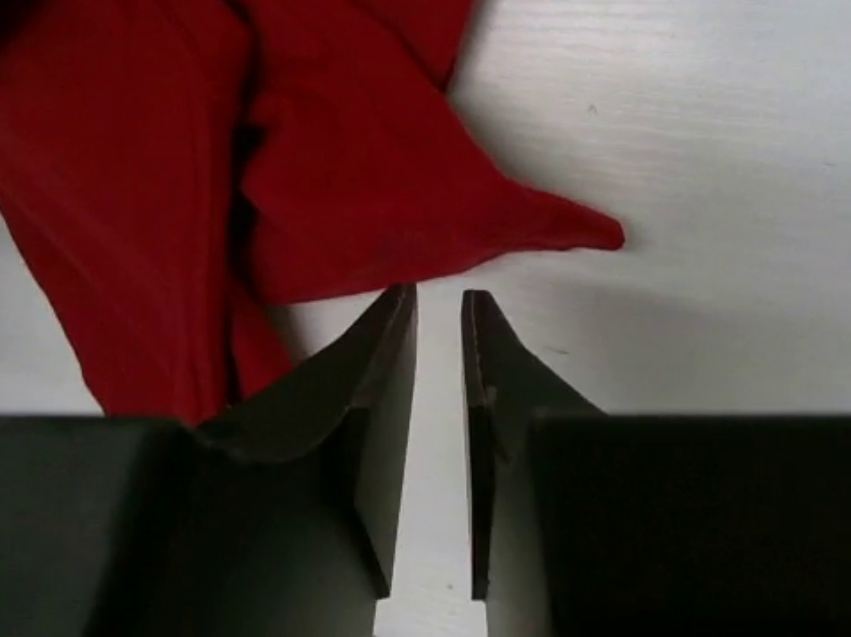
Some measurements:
The separation between the fingertips and the t-shirt at x=483, y=221 measures 4.9 centimeters.
